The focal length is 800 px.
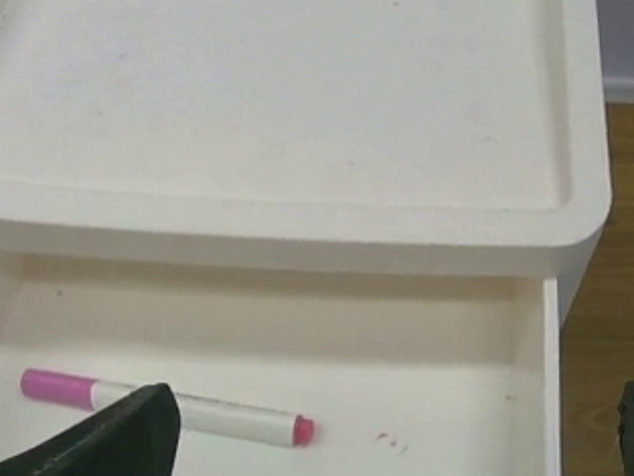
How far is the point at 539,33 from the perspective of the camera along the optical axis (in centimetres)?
35.6

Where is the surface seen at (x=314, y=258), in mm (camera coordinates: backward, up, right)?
(-294, -8, 0)

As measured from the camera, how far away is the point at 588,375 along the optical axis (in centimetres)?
52.1

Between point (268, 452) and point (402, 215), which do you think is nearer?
point (402, 215)

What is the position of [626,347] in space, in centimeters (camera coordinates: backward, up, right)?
(-53.2, -7.6, 21.7)

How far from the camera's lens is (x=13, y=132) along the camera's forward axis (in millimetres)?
334

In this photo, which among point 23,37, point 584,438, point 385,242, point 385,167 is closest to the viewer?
point 385,242

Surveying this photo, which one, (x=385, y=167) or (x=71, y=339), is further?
(x=71, y=339)

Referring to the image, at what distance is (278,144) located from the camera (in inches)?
12.74

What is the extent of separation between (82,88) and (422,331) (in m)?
0.18

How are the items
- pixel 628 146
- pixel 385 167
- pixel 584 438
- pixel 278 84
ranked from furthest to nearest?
1. pixel 628 146
2. pixel 584 438
3. pixel 278 84
4. pixel 385 167

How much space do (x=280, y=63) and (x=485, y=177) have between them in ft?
0.34

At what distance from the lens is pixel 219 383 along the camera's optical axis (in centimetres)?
34.7

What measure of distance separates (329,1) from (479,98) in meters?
0.09

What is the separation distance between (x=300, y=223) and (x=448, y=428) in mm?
114

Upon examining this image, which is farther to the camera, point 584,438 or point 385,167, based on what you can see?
point 584,438

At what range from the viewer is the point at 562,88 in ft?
1.04

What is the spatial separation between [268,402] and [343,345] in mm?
42

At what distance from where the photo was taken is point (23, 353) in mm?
362

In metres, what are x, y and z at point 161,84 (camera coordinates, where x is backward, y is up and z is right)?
(-0.345, 0.063, -0.063)

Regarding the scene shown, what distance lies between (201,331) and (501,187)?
148mm

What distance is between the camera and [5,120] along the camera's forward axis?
1.110ft

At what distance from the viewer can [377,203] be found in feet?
1.00
